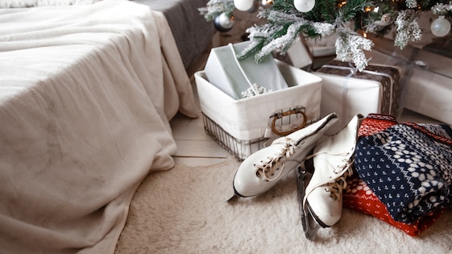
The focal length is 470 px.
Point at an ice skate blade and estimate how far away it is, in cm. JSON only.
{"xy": [303, 212], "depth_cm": 115.3}
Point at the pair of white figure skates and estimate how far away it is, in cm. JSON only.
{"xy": [302, 158], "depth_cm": 129.1}
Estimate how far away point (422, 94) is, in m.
1.52
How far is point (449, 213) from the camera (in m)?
1.14
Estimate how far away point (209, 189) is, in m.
1.27
